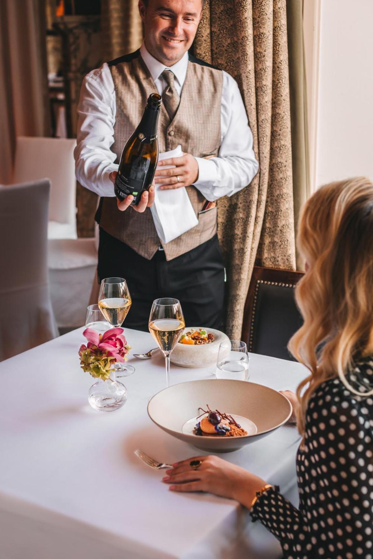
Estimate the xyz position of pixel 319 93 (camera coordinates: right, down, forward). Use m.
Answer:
(0.54, -0.76, 2.24)

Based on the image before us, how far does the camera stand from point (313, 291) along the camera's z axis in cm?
87

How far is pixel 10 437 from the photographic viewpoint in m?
1.02

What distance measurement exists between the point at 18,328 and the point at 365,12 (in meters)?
1.92

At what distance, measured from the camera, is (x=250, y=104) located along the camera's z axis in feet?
7.01

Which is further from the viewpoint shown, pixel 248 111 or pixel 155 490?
pixel 248 111

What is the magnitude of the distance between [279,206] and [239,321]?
513mm

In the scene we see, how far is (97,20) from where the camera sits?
13.6 ft

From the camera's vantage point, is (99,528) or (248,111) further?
(248,111)

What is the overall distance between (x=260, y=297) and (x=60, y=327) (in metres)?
1.74

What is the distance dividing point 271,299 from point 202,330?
38 cm

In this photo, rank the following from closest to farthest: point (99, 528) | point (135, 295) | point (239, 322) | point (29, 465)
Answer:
point (99, 528) < point (29, 465) < point (135, 295) < point (239, 322)

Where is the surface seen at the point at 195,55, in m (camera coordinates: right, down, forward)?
(0.04, -0.92, 2.28)

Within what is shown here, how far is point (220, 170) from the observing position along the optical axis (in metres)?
1.93

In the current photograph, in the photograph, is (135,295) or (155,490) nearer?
(155,490)

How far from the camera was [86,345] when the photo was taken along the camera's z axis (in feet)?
4.10

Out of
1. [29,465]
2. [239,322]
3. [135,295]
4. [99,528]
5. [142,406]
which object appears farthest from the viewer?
[239,322]

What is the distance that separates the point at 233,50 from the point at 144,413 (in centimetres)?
165

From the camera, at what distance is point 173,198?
1.89 meters

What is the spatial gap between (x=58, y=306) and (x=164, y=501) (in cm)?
230

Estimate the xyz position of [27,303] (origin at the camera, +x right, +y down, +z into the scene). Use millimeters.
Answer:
(-704, 106, 2459)

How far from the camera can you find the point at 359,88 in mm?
2160

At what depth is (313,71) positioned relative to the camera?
222 centimetres
